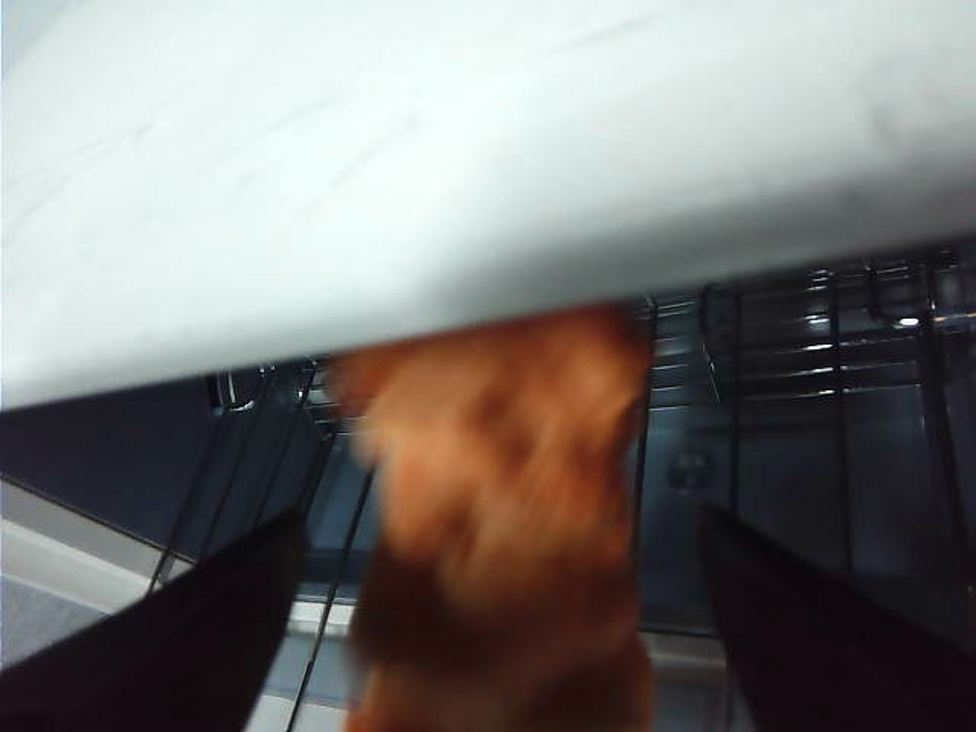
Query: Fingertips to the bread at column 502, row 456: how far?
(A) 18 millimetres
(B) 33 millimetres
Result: (B)
